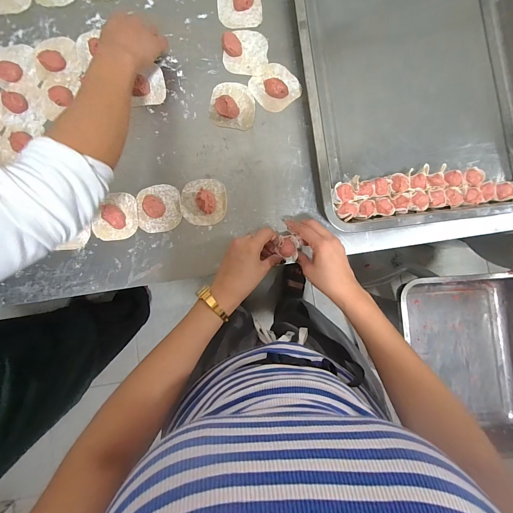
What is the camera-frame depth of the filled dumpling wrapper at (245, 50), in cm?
49.5
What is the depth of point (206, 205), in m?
0.459
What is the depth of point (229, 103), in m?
0.475
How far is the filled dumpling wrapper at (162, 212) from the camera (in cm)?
47.2
